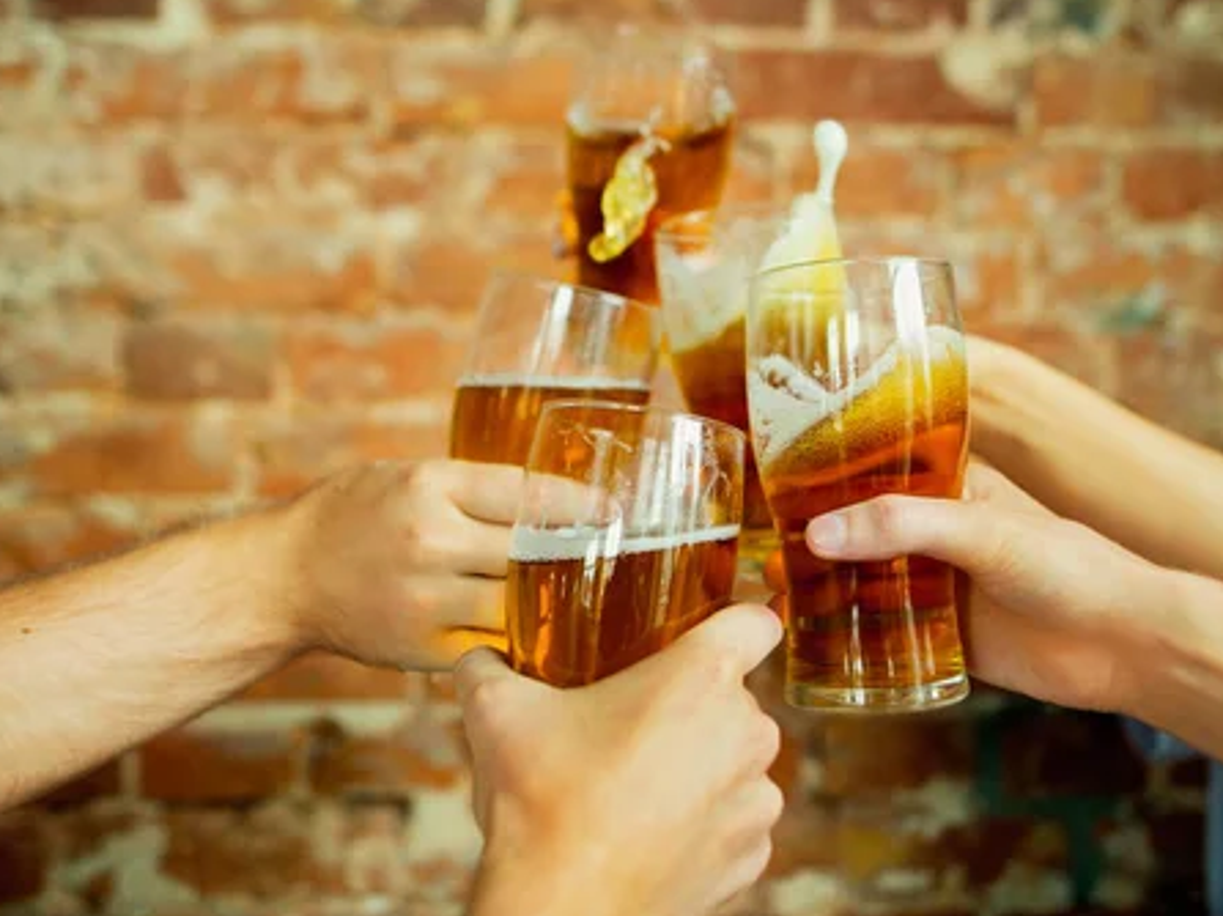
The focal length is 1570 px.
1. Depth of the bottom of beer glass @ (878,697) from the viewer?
about 59.2 cm
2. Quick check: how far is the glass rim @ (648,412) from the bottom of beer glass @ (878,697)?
about 14.3 cm
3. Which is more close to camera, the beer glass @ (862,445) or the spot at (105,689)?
the beer glass @ (862,445)
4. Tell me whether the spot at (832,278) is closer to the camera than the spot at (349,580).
yes
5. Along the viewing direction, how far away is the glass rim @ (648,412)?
about 54.9 cm
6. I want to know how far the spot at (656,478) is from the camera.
about 55.1 cm
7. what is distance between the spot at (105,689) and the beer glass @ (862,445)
about 36.1 cm
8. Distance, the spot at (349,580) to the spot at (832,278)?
about 25.2 cm
